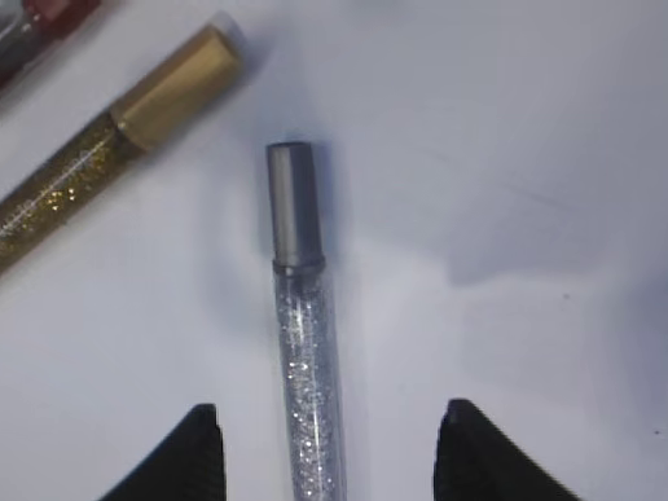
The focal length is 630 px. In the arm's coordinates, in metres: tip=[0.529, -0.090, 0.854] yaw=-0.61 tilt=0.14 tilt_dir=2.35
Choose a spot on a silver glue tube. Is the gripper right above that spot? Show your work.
Silver glue tube: at (306, 400)
Going straight down, the gripper lands at: (349, 297)
Gap right in the image ~ -0.011 m
Gap up in the image ~ -0.025 m
Image right, in the arm's axes = (cos(yaw), sin(yaw)) = (cos(-0.61), sin(-0.61)) = (0.820, -0.573)
Image up, in the arm's axes = (-sin(yaw), cos(yaw)) = (0.573, 0.820)
Move = gap right * image right + gap up * image up = -0.011 * (0.820, -0.573) + (-0.025) * (0.573, 0.820) = (-0.023, -0.014) m
Target = tip + move = (0.529, -0.090) + (-0.023, -0.014) = (0.506, -0.104) m
Length of the move = sqrt((-0.023)**2 + (-0.014)**2) = 0.027 m
Lined up (within 0.02 m)? 0.027 >= 0.02, so no
